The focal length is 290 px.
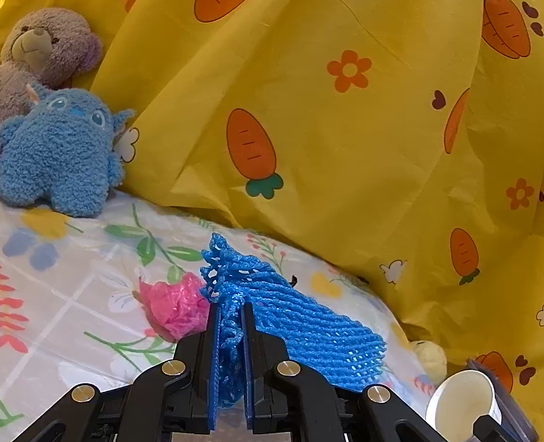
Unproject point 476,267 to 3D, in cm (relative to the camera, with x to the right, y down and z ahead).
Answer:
(53.9, 10.7, 61.2)

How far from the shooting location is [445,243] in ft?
1.97

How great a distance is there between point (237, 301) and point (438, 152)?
1.453 ft

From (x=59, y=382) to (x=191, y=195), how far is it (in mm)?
339

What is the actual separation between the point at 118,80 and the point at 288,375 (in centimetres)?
47.7

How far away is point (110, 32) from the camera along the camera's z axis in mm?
384

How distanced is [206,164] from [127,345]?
328mm

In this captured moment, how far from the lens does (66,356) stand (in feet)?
0.52

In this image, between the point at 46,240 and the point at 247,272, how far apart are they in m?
0.26

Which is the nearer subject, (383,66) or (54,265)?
(54,265)

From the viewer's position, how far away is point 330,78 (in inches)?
18.32

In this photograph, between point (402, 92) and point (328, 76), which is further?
point (328, 76)

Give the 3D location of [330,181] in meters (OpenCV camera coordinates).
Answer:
(0.101, -0.069, 0.494)

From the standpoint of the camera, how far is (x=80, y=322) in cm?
19.5

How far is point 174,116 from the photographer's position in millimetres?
364

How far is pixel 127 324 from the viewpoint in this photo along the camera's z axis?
0.23 m

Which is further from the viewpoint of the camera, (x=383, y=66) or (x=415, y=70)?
(x=383, y=66)

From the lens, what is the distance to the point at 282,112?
0.48 meters

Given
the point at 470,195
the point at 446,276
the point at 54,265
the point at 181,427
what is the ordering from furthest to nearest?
the point at 446,276
the point at 470,195
the point at 54,265
the point at 181,427

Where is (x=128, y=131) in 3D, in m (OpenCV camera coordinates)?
(-0.214, -0.142, 0.392)

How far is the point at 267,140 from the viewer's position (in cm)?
49.7

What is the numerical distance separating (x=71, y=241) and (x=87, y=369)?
0.17m

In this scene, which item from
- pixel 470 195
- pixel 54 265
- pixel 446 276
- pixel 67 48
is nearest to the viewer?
pixel 54 265
